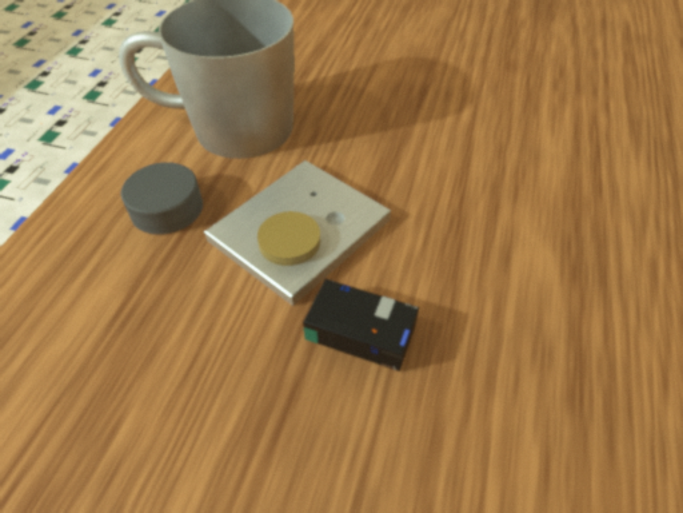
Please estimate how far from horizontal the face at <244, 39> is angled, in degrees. 86
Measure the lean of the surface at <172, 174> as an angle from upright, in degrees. 90
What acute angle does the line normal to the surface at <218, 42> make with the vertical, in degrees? 86
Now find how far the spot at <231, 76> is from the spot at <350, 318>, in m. 0.16
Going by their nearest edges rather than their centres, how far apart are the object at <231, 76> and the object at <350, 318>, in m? 0.13
